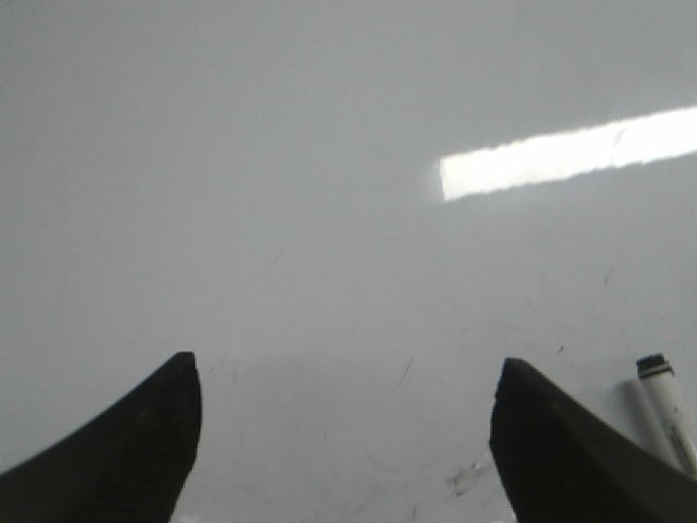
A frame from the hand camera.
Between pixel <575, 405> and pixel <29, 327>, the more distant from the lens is pixel <29, 327>.
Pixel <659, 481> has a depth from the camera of 7 centimetres.
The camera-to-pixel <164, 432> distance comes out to 9 centimetres.
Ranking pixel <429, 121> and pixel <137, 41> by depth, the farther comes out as pixel <137, 41>.
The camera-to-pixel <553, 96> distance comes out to 34 centimetres.
